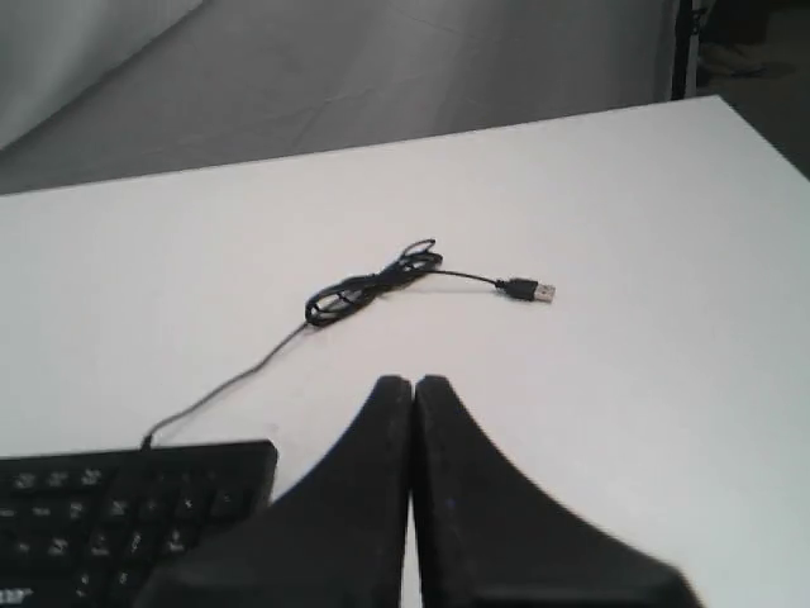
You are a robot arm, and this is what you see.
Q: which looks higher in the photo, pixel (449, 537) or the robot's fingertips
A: In the photo, the robot's fingertips appear higher than pixel (449, 537).
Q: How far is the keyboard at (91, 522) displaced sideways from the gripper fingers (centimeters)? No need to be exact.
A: About 15 cm left, I think.
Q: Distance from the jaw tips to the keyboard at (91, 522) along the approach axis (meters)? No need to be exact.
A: Something like 0.14 m.
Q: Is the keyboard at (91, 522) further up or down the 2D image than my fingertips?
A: The keyboard at (91, 522) is further down in the 2D image.
